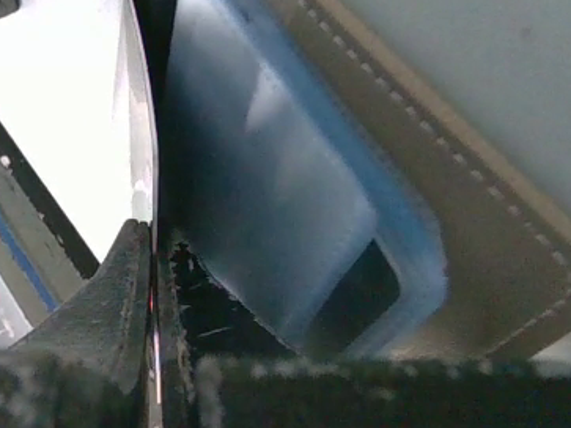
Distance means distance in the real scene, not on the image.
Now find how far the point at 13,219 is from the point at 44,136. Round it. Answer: About 10 centimetres, straight-line.
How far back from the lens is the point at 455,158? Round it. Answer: Approximately 10 centimetres.
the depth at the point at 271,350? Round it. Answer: Around 8 centimetres.
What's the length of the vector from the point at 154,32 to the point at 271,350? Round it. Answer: approx 7 centimetres
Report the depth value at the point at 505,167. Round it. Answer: Close to 10 centimetres.
